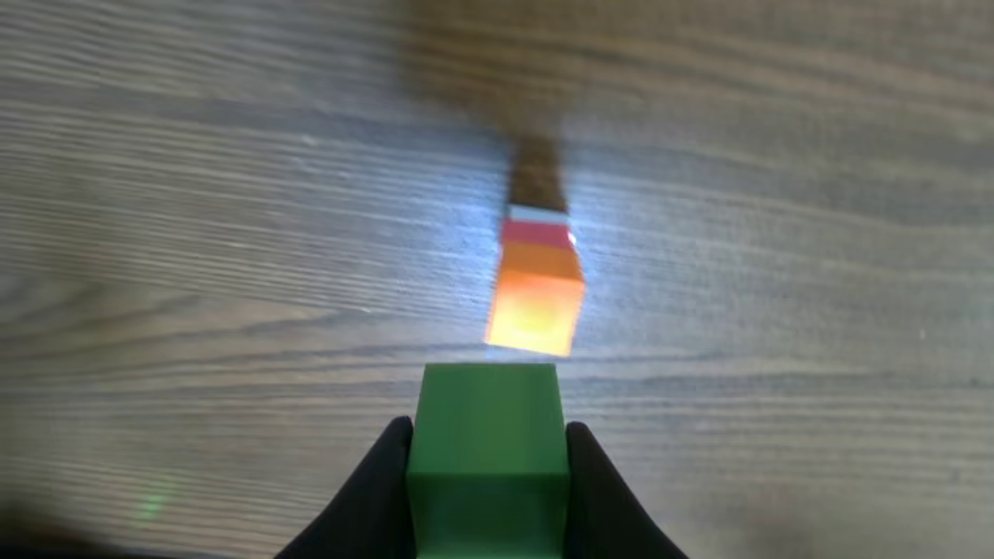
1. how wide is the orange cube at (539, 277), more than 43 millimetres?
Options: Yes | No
No
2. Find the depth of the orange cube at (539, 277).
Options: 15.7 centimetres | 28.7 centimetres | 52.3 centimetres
15.7 centimetres
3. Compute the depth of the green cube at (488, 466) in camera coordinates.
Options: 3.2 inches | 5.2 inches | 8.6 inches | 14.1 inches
3.2 inches
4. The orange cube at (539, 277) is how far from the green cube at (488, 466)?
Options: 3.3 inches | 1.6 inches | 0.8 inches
3.3 inches
